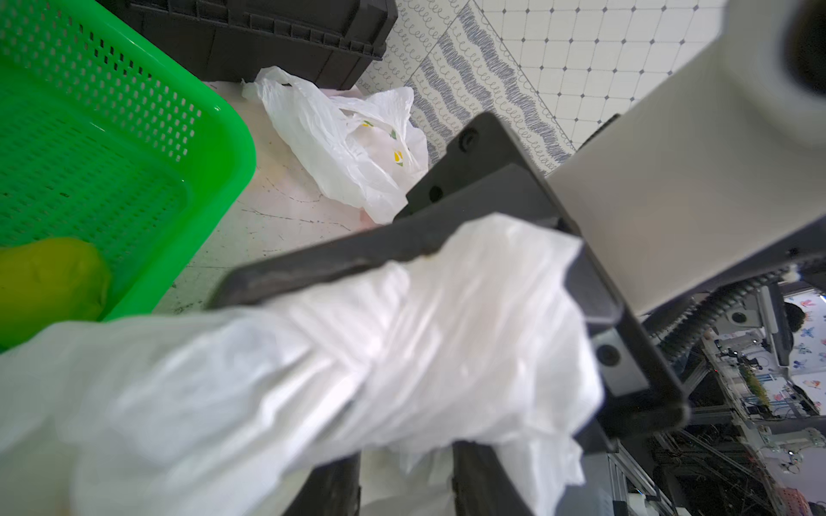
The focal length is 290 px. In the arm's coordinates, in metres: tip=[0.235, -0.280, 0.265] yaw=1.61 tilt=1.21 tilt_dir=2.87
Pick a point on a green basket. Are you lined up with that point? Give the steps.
Green basket: pixel (127, 151)
Going straight down, the gripper lands at: (229, 454)
Gap right in the picture ≈ -0.177 m
Gap up in the picture ≈ 0.235 m
Picture right, in the arm's axes = (cos(yaw), sin(yaw)) = (cos(1.61), sin(1.61)) = (-0.039, 0.999)
Picture up, in the arm's axes = (-sin(yaw), cos(yaw)) = (-0.999, -0.039)
Move = gap right · picture right + gap up · picture up = -0.177 · (-0.039, 0.999) + 0.235 · (-0.999, -0.039) = (-0.228, -0.186) m
Goal = tip + move = (0.235, -0.280) + (-0.228, -0.186) = (0.007, -0.466) m
Distance to move = √((-0.228)² + (-0.186)²) = 0.294 m
Lined up (within 0.02 m)? 0.294 ≥ 0.02, so no
